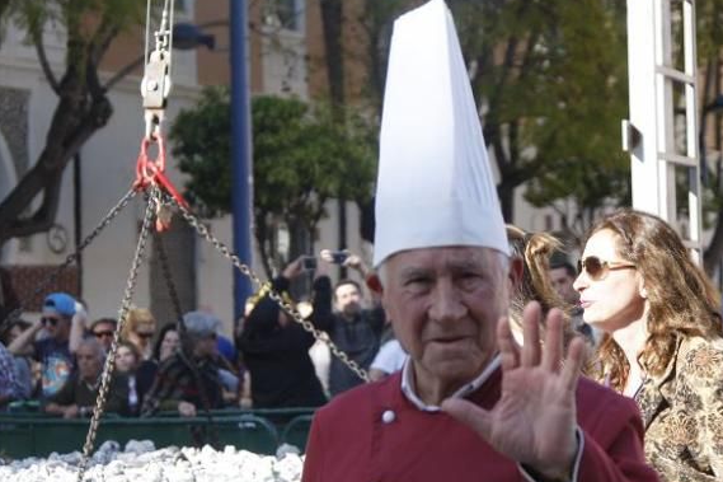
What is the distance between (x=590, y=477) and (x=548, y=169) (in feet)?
93.6

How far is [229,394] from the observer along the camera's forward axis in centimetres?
1430

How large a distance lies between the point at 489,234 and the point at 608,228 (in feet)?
5.08

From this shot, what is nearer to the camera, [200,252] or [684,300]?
[684,300]

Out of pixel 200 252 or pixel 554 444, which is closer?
pixel 554 444

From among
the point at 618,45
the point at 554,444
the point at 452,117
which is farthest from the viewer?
the point at 618,45

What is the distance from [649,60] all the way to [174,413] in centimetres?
485

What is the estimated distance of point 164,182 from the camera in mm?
6135

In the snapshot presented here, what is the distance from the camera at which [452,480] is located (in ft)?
9.68

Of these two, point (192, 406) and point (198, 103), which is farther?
point (198, 103)

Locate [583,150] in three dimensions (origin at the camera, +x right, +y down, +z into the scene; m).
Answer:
(3.03, -1.23, 28.14)

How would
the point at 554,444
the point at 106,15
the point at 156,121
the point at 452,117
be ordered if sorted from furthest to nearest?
1. the point at 106,15
2. the point at 156,121
3. the point at 452,117
4. the point at 554,444

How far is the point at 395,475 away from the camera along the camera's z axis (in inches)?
118

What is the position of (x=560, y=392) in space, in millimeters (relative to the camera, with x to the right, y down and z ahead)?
(253, 192, 2616)

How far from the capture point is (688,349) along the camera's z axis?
431 centimetres

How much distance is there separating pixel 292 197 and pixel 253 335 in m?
13.1

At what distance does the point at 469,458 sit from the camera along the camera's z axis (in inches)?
116

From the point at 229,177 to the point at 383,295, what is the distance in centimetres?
2367

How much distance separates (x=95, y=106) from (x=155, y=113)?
614 inches

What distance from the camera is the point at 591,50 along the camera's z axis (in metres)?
27.1

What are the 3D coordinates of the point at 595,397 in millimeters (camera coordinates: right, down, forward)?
(341, 228, 3003)

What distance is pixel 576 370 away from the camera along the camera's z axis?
8.59ft

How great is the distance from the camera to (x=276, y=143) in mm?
26367
